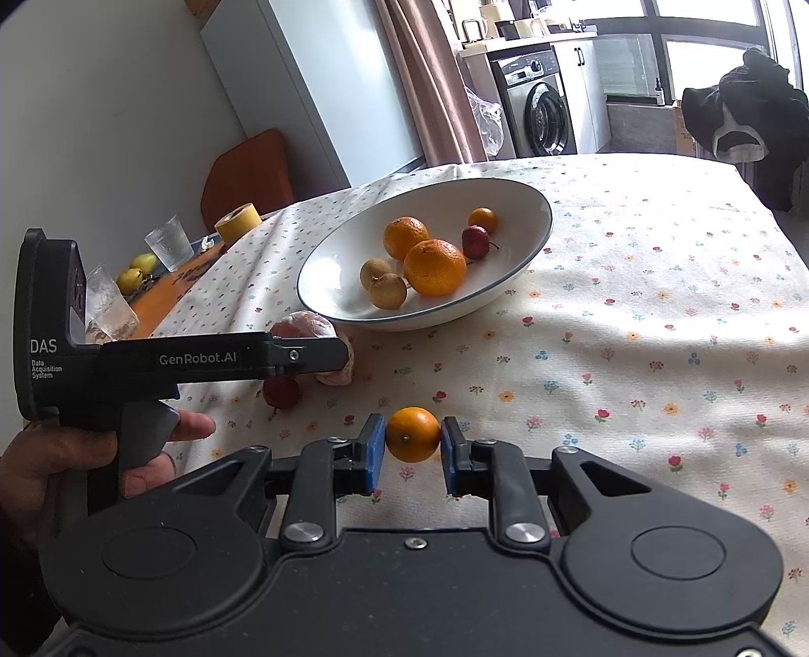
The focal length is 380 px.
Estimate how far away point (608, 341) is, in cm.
19.6
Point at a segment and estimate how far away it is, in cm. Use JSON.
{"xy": [304, 324], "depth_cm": 22.8}
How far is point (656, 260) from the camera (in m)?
0.231
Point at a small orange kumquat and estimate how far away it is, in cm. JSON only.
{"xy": [412, 435], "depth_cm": 12.2}
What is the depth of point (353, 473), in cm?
9.1
